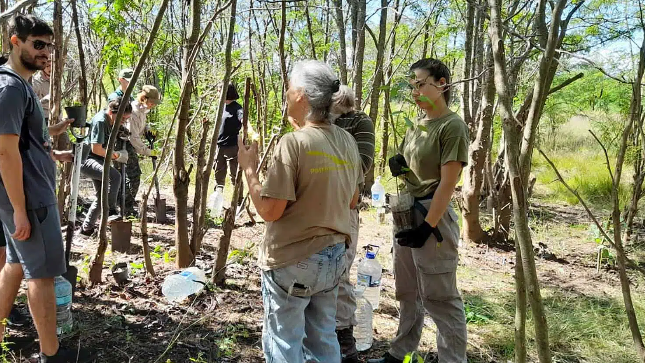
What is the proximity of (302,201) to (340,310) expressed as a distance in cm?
112

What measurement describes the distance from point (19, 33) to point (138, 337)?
5.93ft

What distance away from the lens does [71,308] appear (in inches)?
125

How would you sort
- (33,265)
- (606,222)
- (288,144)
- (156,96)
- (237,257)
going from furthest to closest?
(606,222) → (156,96) → (237,257) → (33,265) → (288,144)

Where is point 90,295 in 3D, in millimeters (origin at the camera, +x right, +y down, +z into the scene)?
(-1602, 789, 3468)

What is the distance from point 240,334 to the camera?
314 cm

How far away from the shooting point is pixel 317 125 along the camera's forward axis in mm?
2153

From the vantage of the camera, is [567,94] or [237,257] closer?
[237,257]

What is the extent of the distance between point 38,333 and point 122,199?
3.20 meters

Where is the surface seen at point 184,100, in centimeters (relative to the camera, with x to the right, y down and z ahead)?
(-99, -58, 359)

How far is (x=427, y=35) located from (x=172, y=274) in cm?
675

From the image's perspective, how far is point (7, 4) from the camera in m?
4.48

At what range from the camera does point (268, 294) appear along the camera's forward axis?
6.95 feet

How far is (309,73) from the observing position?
2098 mm

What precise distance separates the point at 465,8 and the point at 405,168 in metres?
5.03

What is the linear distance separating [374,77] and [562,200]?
14.5 ft

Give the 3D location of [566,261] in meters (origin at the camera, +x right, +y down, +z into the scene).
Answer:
(2.61, 0.85, 5.63)

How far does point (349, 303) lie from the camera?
298 cm

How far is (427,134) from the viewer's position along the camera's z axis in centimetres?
267

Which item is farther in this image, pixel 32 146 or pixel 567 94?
pixel 567 94

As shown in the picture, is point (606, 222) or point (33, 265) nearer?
point (33, 265)

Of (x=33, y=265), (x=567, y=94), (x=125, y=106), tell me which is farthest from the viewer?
(x=567, y=94)

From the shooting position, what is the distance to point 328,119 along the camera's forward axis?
220cm
